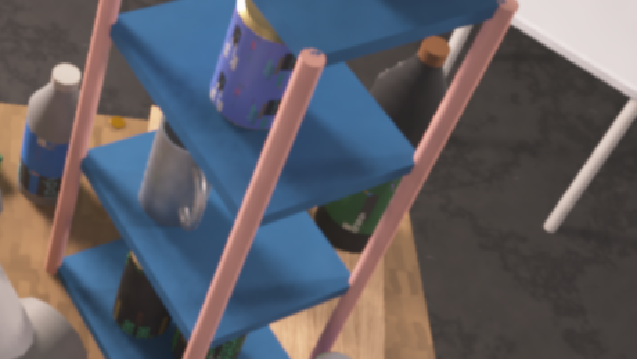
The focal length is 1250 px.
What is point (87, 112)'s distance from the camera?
117.9 cm

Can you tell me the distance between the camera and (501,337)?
262.5cm

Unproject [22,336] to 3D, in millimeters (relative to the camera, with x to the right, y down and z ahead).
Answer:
(-276, 147, 1149)

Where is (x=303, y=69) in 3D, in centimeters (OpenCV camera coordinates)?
(-1.0, -7.5, 85.9)

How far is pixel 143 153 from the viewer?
4.130ft

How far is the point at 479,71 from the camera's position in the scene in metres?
1.004

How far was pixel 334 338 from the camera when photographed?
129.1 centimetres

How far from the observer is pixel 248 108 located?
3.408ft

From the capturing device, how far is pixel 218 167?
1.023 m

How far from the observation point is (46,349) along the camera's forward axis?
1.166m

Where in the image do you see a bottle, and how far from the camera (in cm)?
[49, 136], 134.4 cm
